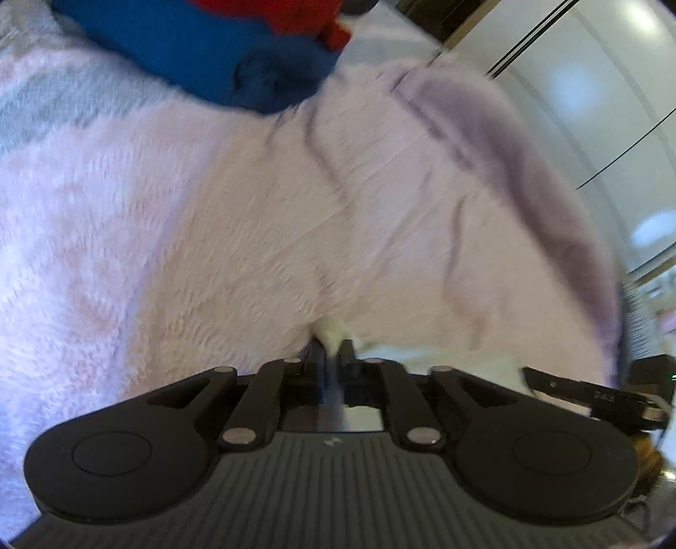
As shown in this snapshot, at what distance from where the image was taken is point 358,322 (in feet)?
0.562

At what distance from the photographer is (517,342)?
264 millimetres

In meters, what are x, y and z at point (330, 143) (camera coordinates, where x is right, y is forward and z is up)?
(-0.006, 0.224, 0.106)

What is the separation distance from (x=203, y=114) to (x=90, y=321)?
0.138 metres

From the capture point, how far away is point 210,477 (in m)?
0.050

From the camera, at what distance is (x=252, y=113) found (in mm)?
192

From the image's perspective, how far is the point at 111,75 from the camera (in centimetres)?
12.1

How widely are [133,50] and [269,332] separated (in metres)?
0.188

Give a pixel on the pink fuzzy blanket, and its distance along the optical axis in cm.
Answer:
(211, 237), 14.1 cm

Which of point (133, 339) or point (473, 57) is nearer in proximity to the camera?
point (133, 339)

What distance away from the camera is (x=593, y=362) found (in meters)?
0.412

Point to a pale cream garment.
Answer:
[427,355]

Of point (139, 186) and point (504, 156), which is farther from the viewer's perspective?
point (504, 156)

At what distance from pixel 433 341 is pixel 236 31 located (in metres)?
0.233

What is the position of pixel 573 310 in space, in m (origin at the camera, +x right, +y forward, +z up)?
(0.396, 0.422, -0.045)

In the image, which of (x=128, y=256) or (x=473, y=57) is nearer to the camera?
(x=128, y=256)

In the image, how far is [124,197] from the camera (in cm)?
11.6

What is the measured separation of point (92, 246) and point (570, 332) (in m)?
0.536

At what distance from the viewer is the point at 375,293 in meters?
0.187
